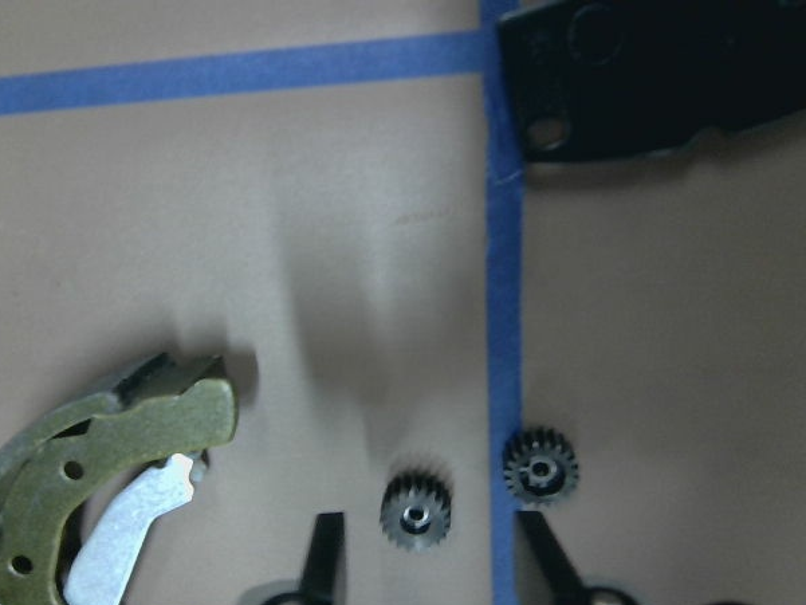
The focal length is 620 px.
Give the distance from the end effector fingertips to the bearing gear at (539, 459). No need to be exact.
4 cm.

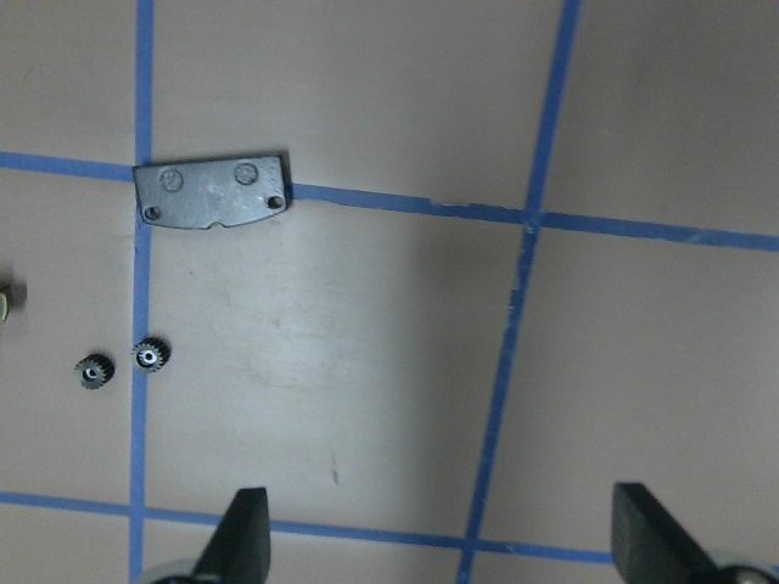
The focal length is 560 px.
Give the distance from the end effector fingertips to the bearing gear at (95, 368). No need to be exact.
29 cm.

